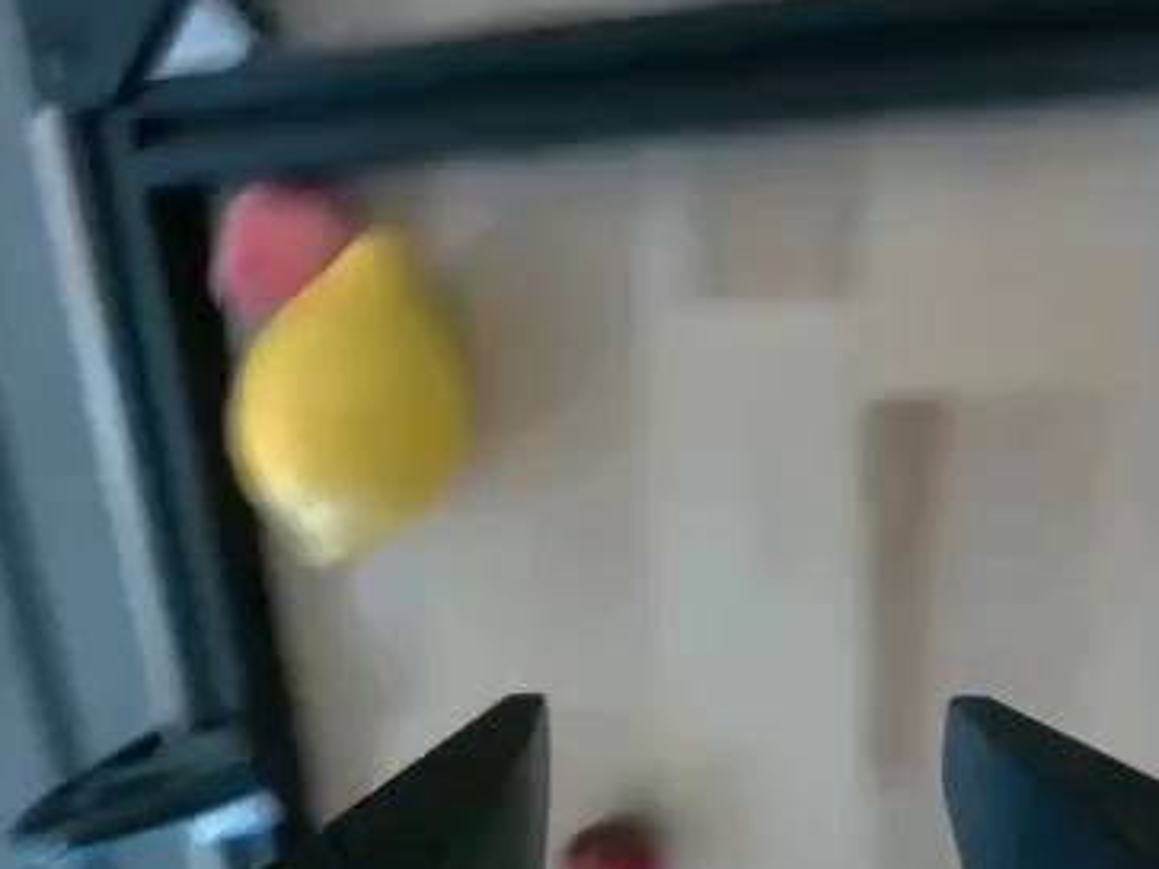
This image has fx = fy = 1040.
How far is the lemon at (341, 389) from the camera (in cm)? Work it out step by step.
Physical size ≈ 4.6 cm
Opposite edges: (285, 304), (423, 512)
Size in the image = √((423 - 285)² + (512 - 304)²) = 250 px
Depth = focal length × physical size / size in the image = 1040 × 4.6 / 250 = 19.1 cm
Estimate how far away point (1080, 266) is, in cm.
17.8
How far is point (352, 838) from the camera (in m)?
0.071
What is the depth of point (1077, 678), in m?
0.200
